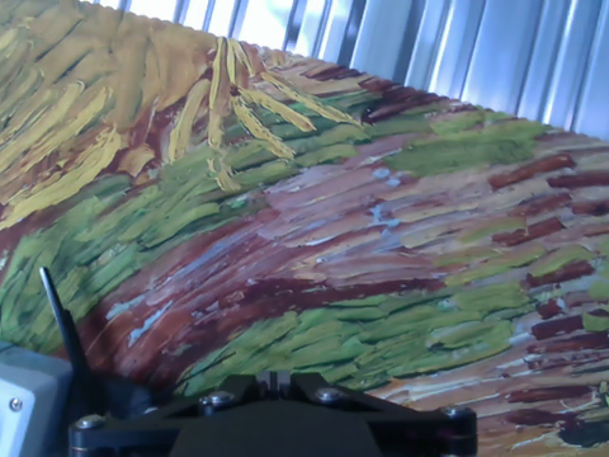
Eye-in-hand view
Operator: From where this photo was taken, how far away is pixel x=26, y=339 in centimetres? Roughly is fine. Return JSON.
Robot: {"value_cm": 39}
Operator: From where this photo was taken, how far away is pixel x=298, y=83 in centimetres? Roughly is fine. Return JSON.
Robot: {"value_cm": 40}
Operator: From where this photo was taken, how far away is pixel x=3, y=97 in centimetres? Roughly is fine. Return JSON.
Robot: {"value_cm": 39}
